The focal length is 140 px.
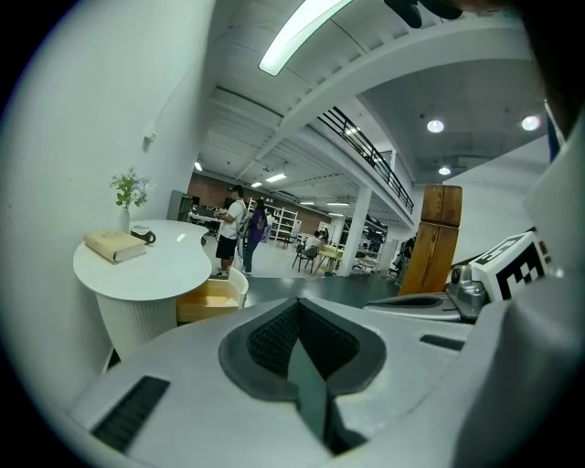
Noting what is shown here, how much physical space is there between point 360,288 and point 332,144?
306.8 cm

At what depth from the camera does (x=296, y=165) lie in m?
3.688

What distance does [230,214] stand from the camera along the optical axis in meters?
2.130

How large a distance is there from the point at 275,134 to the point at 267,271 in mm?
2944

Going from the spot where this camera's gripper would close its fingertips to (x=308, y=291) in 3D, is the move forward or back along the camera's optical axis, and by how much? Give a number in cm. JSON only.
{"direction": "forward", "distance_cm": 204.3}

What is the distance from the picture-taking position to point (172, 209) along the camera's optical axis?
1.396 m

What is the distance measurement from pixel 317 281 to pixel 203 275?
2.518 m

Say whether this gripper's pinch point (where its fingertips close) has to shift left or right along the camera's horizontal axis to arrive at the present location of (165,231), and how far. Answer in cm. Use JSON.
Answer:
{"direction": "left", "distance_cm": 83.2}

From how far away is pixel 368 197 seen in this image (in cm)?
328.2

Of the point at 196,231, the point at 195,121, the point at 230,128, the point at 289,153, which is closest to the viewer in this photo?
the point at 196,231

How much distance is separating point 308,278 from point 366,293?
1257mm

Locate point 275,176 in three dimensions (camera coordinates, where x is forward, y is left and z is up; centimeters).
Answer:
(403.4, 58.9, 168.2)

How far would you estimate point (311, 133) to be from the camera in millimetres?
2037

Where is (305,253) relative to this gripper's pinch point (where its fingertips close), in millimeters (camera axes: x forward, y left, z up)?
(3639, -291, -549)

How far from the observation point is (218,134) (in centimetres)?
262.5

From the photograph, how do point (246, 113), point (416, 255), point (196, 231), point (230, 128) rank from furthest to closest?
point (230, 128)
point (246, 113)
point (196, 231)
point (416, 255)

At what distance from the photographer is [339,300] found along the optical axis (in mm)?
2059

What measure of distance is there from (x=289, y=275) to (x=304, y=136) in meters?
2.951

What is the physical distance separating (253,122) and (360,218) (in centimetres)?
317.6

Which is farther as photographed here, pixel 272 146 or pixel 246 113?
pixel 272 146

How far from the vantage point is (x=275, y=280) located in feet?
7.403

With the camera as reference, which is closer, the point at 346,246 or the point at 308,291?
the point at 308,291

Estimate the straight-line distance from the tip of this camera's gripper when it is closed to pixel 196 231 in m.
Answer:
1.154

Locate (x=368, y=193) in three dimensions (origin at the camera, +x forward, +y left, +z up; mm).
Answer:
(3252, -1906, 994)

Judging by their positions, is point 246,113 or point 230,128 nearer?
point 246,113

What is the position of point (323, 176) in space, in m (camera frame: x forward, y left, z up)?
(4.012, -0.862, 1.681)

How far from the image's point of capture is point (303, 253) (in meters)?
3.739
